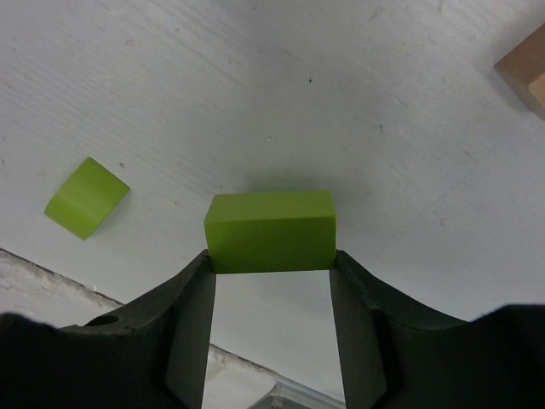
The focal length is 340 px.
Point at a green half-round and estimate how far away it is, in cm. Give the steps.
Position in the image: (86, 196)
Opposite edges: (64, 182), (106, 216)
Size in the image = √((106 − 64)² + (216 − 182)²) = 54 px
Actual size ≈ 2.6 cm
Distance = focal length × actual size ÷ size in the image = 340 × 2.6 ÷ 54 = 16.4 cm
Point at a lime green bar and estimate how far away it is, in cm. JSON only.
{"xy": [271, 231], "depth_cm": 13.2}
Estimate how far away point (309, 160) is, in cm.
15.0
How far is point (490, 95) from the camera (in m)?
0.123
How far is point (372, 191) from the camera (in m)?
0.154
